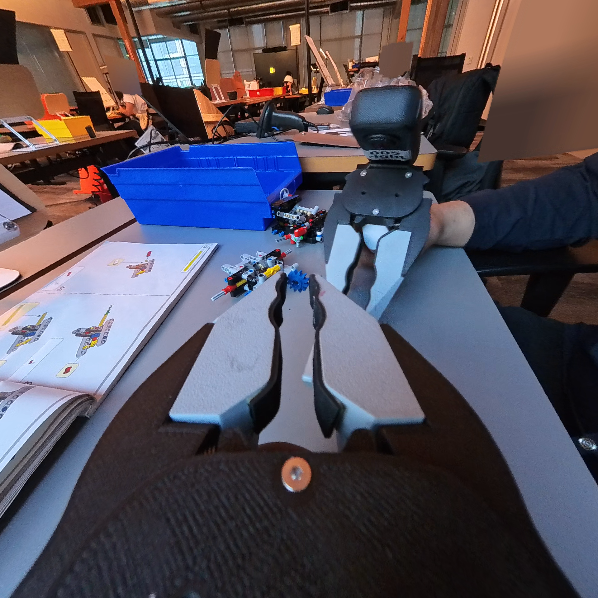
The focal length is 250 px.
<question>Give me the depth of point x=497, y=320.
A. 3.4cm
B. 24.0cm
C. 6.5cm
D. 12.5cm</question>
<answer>B</answer>
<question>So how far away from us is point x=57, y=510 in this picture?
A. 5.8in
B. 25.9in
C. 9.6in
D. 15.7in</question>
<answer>A</answer>
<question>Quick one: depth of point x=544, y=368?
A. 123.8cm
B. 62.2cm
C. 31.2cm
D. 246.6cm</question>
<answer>C</answer>
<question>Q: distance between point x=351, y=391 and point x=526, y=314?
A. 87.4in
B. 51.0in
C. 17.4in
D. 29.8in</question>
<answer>C</answer>
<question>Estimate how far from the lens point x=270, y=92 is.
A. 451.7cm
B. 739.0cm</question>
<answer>A</answer>
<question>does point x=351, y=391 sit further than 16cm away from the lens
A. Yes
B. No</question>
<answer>B</answer>
